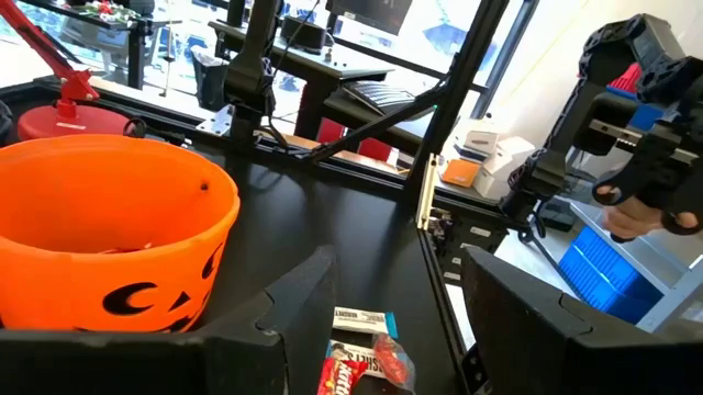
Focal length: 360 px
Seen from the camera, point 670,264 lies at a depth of 2071 mm.
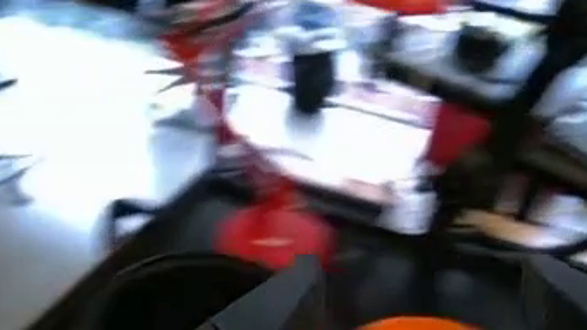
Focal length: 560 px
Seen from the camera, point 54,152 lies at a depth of 2543 mm.
